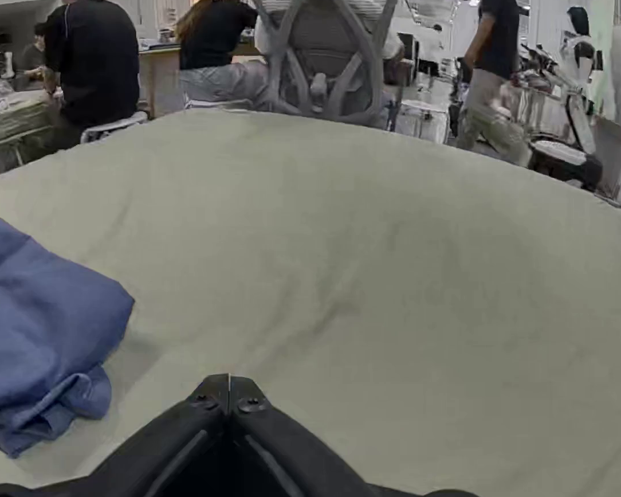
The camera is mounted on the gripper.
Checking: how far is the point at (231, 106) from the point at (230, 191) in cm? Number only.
114.8

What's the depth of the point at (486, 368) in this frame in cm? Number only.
26.6

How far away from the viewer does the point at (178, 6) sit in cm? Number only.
553.9

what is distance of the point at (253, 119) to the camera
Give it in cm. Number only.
97.7

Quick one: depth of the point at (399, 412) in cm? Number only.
22.6

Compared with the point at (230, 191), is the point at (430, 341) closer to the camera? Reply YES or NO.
YES

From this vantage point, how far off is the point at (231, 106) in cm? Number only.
145.4

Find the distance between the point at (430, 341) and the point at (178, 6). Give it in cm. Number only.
812.1

